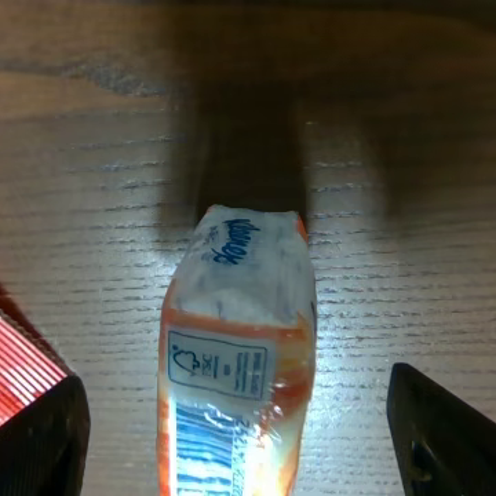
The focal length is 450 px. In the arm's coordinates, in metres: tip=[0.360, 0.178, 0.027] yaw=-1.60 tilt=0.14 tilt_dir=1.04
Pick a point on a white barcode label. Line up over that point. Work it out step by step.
White barcode label: pixel (214, 434)
Spot straight below the gripper: (226, 410)
Gap right in the image ≈ 0.000 m
Gap up in the image ≈ 0.007 m (measured parallel to the ground, though from here the point appears below the landing spot)
Image right, in the arm's axes = (cos(yaw), sin(yaw)) = (cos(-1.60), sin(-1.60)) = (-0.029, -1.000)
Image up, in the arm's axes = (-sin(yaw), cos(yaw)) = (1.000, -0.029)
Move = gap right · image right + gap up · image up = 0.000 · (-0.029, -1.000) + 0.007 · (1.000, -0.029) = (0.007, 0.000) m
Target = tip + move = (0.360, 0.178) + (0.007, 0.000) = (0.367, 0.178) m
Distance to move = √(0.007² + 0.000²) = 0.007 m
Lined up to begin with (within 0.02 m)? 0.007 < 0.02, so yes
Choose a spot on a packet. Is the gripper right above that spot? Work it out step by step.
Packet: pixel (239, 312)
Spot straight below the gripper: (226, 410)
Gap right in the image ≈ 0.003 m
Gap up in the image ≈ 0.029 m
Image right, in the arm's axes = (cos(yaw), sin(yaw)) = (cos(-1.60), sin(-1.60)) = (-0.029, -1.000)
Image up, in the arm's axes = (-sin(yaw), cos(yaw)) = (1.000, -0.029)
Move = gap right · image right + gap up · image up = 0.003 · (-0.029, -1.000) + 0.029 · (1.000, -0.029) = (0.029, -0.004) m
Target = tip + move = (0.360, 0.178) + (0.029, -0.004) = (0.389, 0.174) m
Distance to move = √(0.029² + (-0.004)²) = 0.029 m
Lined up (within 0.02 m)? 0.029 ≥ 0.02, so no
